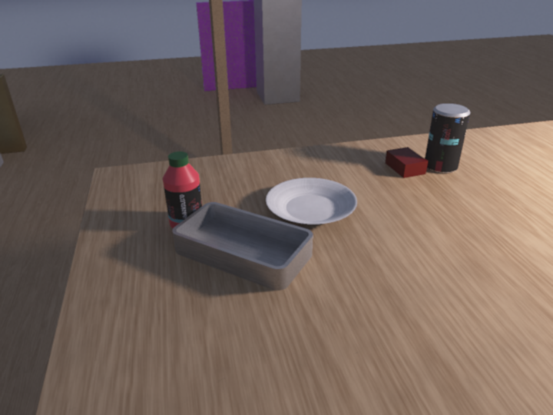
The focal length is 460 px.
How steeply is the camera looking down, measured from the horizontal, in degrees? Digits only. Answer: 31
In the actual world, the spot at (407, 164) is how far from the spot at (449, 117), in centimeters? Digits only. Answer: 11.2
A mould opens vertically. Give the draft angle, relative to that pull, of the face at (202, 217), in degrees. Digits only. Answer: 0
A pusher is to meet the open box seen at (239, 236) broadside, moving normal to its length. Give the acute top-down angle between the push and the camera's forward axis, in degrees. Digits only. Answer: 29
